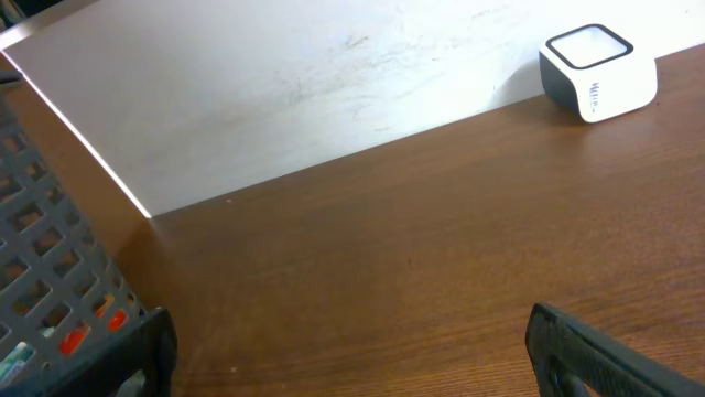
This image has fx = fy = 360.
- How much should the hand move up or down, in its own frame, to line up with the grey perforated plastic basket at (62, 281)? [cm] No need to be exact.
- 10 cm down.
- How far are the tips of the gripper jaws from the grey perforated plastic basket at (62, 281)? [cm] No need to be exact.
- 27 cm.
